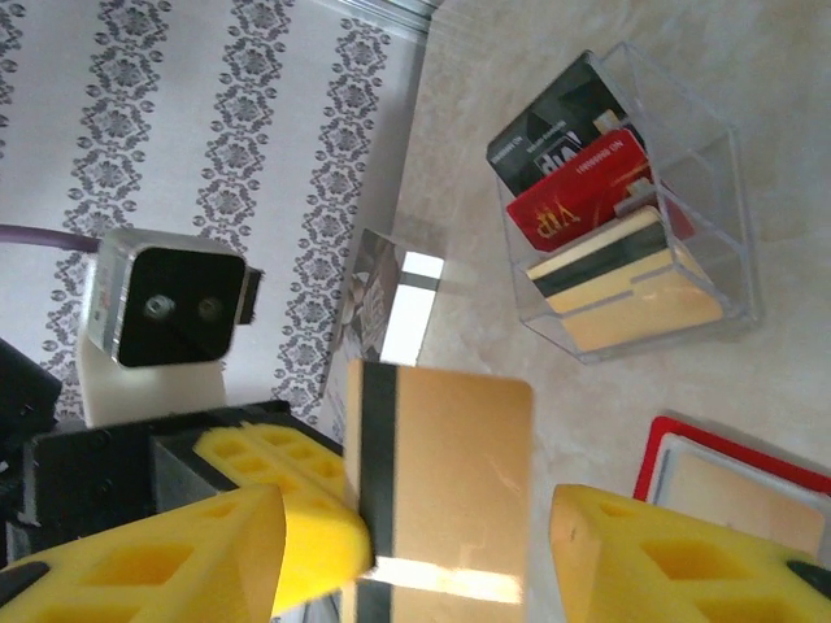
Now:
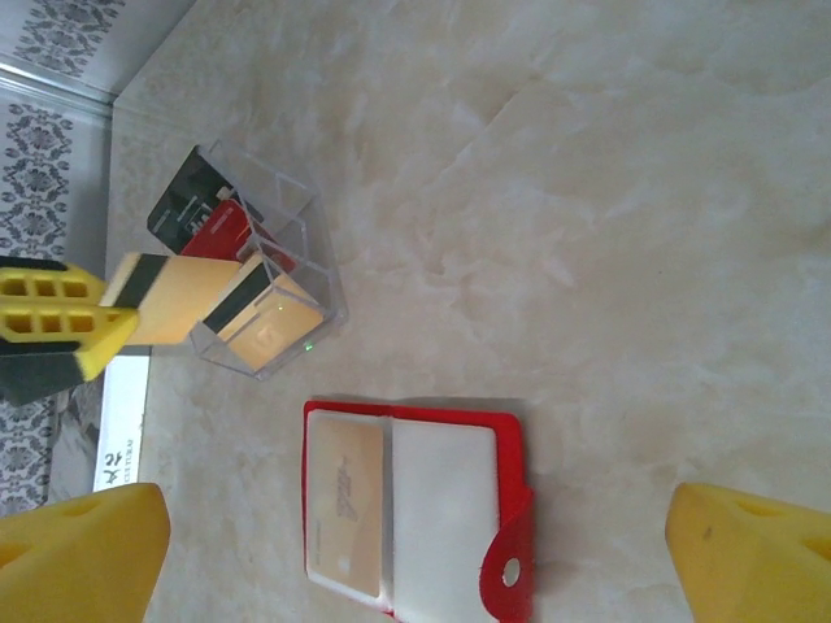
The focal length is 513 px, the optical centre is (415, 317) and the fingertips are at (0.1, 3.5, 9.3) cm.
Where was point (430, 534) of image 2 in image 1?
out of view
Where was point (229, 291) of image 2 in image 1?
[585, 251]
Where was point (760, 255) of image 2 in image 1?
out of view
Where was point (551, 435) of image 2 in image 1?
out of view
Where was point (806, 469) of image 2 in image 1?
out of view
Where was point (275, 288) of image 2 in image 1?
[678, 267]
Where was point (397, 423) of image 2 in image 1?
out of view
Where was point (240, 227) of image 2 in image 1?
[624, 170]
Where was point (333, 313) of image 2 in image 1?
[742, 311]
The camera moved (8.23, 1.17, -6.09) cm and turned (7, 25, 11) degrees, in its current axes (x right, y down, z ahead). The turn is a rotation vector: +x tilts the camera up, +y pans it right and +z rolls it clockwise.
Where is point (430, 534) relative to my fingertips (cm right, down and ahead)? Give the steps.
Match in image 1: out of view, so can't triangulate
Depth ≈ 23.6 cm
Right of the camera = (x - centre x) · depth / focal length = (430 - 415) · 23.6 / 513 = 0.7 cm
Down from the camera = (y - centre y) · depth / focal length = (534 - 317) · 23.6 / 513 = 10.0 cm
Offset = (right, down, depth) - fingertips = (0.7, 10.0, 23.6) - (0.1, 3.5, 9.3) = (0.6, 6.5, 14.3) cm
Would the fingertips close on that exact spot? no
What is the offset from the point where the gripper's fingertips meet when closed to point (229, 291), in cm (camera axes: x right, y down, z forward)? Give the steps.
Match in image 1: (585, 251)
Lens distortion: small
With the camera's turn undone = (585, 251) rotated by (-7, -25, -11) degrees = (347, 308)
Parallax in x = 347 - 229 = 118 px
Pixels from centre = 347 - 415 = -68 px
Depth = (focal length · move right - pixels from centre · move ahead) / parallax = (513 · 8.23 - (-68) · (-6.09)) / 118 = (4221.99 - 414.12) / 118 = 3807.87 / 118 = 32.3 cm
Right of the camera = (x - centre x) · depth / focal length = (229 - 415) · 32.3 / 513 = -11.7 cm
Down from the camera = (y - centre y) · depth / focal length = (291 - 317) · 32.3 / 513 = -1.6 cm
Offset = (right, down, depth) - fingertips = (-11.7, -1.6, 32.3) - (0.1, 3.5, 9.3) = (-11.8, -5.1, 23.0) cm
Would the fingertips close on that exact spot? no
